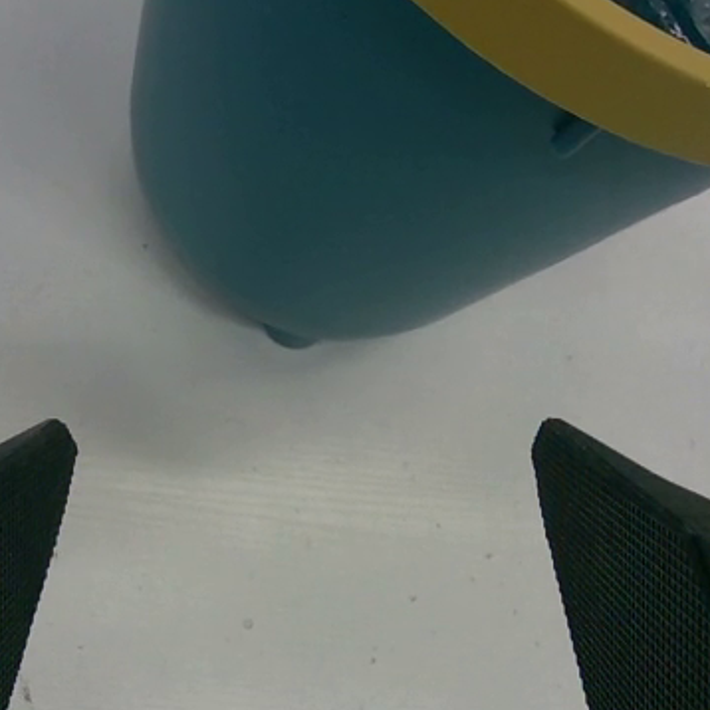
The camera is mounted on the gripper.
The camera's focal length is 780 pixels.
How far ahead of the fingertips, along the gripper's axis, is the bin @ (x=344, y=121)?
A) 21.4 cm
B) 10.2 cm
B) 10.2 cm
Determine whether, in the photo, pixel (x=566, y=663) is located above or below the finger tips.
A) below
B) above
A) below
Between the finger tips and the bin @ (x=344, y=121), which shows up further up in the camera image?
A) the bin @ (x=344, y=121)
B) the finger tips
A) the bin @ (x=344, y=121)
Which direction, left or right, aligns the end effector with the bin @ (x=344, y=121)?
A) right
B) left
A) right
